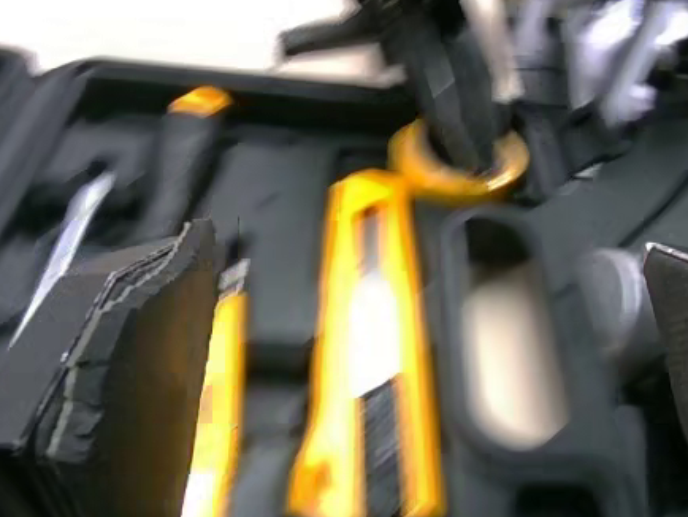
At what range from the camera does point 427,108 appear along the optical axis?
22.7 centimetres

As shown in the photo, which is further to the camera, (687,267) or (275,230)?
(275,230)

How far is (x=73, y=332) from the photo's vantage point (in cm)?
6.3

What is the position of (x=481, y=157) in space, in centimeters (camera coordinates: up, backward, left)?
(3.5, -21.9, -4.8)

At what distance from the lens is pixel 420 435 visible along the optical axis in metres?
0.153

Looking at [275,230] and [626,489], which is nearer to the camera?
[626,489]

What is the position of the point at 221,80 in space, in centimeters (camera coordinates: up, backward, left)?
(6.8, -24.7, 4.7)

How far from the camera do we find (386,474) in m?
0.146

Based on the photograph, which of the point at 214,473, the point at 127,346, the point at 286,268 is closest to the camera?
the point at 127,346

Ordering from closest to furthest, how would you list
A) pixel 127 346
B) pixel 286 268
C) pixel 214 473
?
1. pixel 127 346
2. pixel 214 473
3. pixel 286 268

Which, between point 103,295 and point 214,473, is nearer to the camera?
point 103,295

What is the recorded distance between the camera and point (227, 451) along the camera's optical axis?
144 millimetres

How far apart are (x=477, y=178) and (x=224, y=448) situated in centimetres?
12.7

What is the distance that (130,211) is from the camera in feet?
0.700

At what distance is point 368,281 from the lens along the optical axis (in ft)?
0.624

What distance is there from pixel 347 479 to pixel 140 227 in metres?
0.107

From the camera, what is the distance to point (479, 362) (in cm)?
18.1

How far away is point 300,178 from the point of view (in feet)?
0.751

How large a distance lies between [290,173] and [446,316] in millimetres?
84

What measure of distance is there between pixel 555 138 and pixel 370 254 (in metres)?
0.086

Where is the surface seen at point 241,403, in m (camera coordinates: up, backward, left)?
(-0.038, -0.162, 0.026)

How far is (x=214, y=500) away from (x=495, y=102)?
164mm

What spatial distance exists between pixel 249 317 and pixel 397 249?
0.052 meters
